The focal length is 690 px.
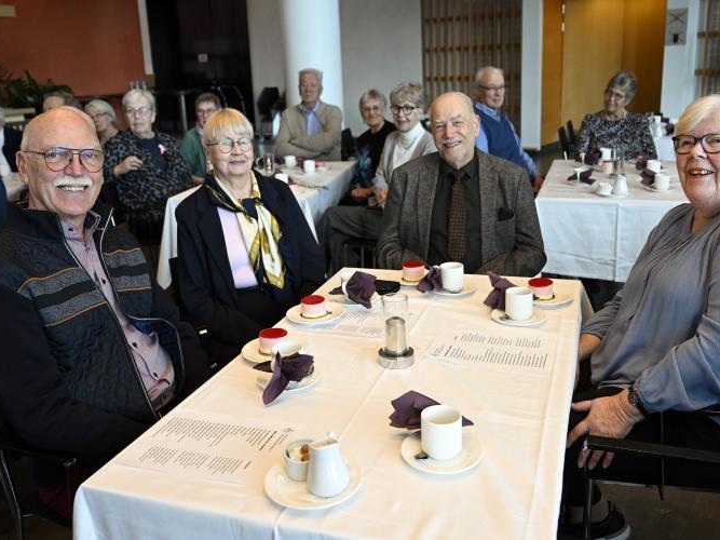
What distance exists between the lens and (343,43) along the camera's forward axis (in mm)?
11886

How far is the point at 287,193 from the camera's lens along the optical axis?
2.92 meters

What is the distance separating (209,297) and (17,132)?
4.09 m

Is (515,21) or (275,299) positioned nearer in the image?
(275,299)

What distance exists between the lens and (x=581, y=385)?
2221mm

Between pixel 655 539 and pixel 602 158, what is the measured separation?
2969 millimetres

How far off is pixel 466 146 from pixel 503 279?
958 millimetres

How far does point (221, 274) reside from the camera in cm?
271

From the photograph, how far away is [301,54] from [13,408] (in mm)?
6628

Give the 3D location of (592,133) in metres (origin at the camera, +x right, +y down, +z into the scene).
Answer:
(1.78, -1.05, 5.24)

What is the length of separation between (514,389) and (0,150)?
5.29 m

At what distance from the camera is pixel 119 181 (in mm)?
4705

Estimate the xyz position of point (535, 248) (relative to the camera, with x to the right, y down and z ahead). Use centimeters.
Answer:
(78, -9, 304)

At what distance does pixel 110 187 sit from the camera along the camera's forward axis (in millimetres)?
4721

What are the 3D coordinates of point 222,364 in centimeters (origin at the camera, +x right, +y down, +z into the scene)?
(-51, 35, 258)

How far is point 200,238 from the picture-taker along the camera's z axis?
2671 mm

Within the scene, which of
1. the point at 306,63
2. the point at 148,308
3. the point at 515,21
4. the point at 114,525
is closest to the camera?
the point at 114,525

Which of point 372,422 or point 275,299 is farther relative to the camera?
point 275,299

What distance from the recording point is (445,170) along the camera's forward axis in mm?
3098

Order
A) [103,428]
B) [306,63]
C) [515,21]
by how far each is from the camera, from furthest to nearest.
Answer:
[515,21], [306,63], [103,428]

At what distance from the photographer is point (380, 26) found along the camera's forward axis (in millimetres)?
11497

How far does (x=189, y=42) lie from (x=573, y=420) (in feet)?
43.6

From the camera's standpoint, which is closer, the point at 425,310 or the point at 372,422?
the point at 372,422
